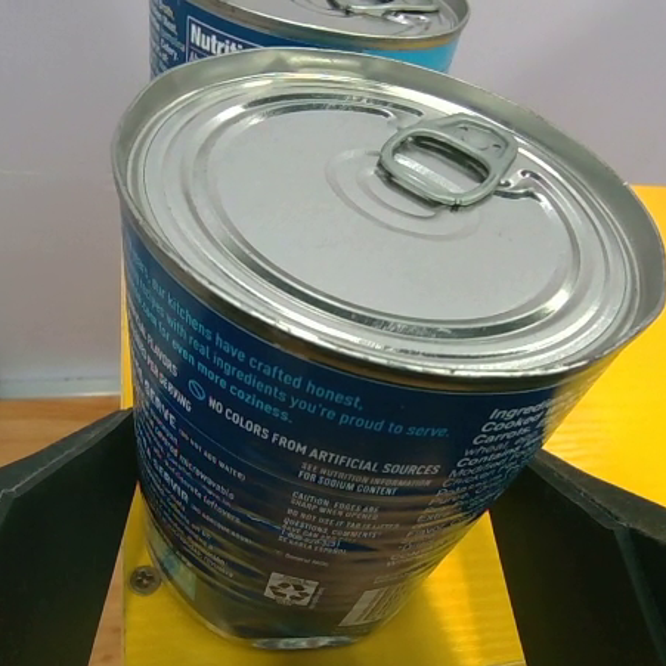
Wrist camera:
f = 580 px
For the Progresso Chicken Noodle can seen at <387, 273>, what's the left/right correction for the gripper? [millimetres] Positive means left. -11
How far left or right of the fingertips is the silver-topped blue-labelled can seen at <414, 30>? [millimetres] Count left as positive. -23
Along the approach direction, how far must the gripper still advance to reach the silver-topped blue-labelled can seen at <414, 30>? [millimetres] 67
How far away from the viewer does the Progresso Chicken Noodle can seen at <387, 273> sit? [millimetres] 73
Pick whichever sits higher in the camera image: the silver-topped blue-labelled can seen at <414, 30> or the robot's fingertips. the silver-topped blue-labelled can seen at <414, 30>
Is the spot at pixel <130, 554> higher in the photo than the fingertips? no
